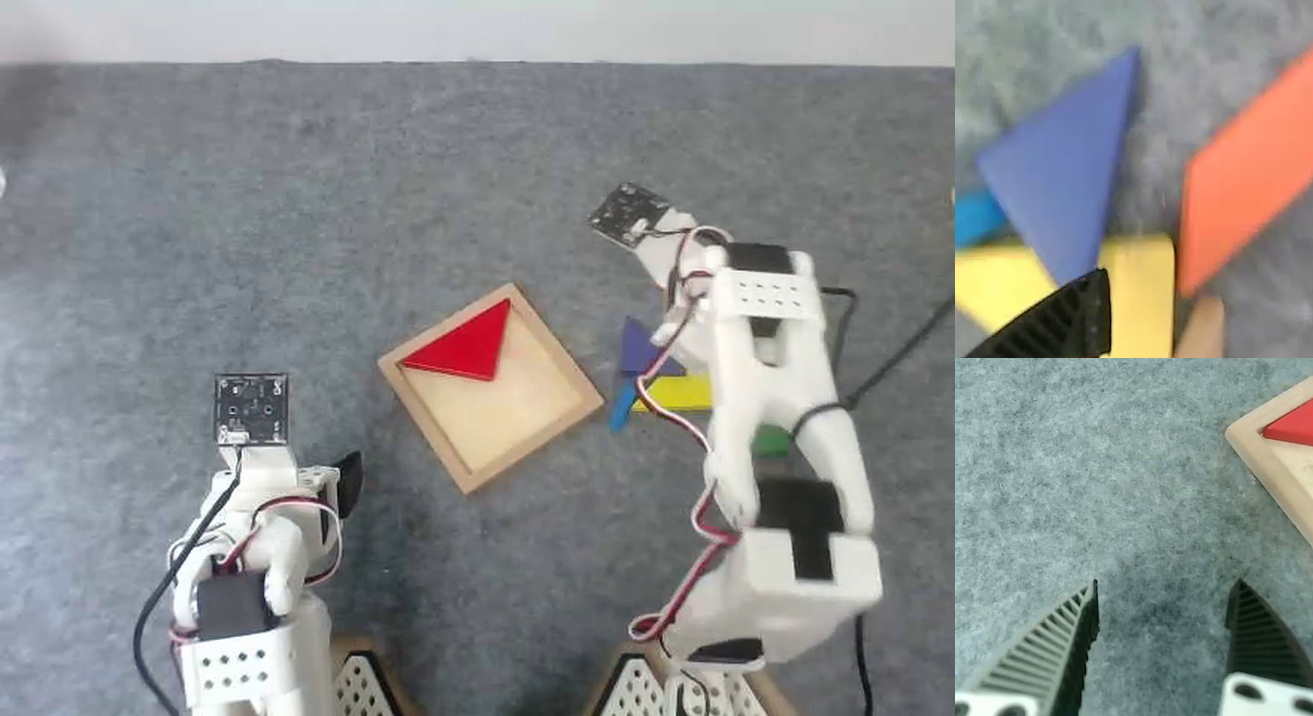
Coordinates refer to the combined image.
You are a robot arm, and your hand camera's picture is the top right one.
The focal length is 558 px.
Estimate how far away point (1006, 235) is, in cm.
15.3
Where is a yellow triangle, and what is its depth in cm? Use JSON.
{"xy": [1124, 335], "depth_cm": 15.7}
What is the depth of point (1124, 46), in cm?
14.1
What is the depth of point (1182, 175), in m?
0.155
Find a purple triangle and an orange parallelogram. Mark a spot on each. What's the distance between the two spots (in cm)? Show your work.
Purple triangle: at (1061, 169), depth ≈ 13.9 cm
Orange parallelogram: at (1255, 169), depth ≈ 15.1 cm
Gap in the image plane ≈ 5.1 cm
Depth gap = 15.1 - 13.9 = 1.2 cm
Straight-line distance = sqrt(gap in the image plane^2 + depth gap^2) = sqrt(5.1^2 + 1.2^2) = 5.2 cm
